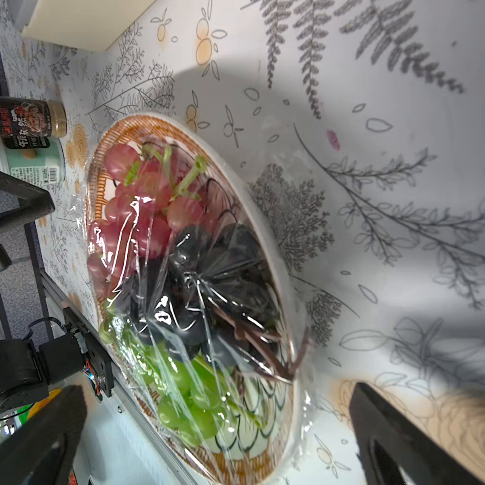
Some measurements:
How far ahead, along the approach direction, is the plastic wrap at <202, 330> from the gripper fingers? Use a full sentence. Only counting the approach direction, the plastic wrap at <202, 330> is forward of the fingertip plane by 2.8 cm.
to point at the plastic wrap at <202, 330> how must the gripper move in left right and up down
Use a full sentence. For the TCP to aim directly at the plastic wrap at <202, 330>, the required in-plane correction is 0.5 cm left and 0.3 cm up.
